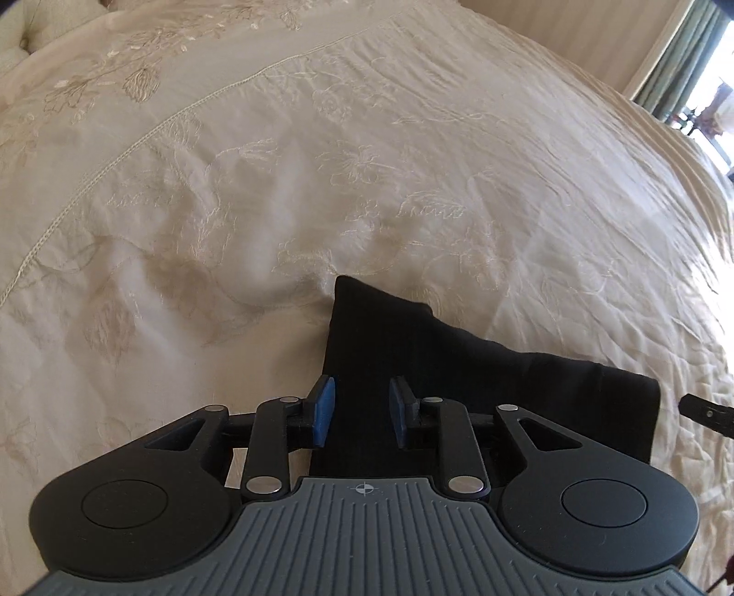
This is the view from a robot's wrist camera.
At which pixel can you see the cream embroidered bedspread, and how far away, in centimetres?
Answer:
(367, 161), 34 centimetres
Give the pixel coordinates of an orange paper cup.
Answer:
orange paper cup not visible
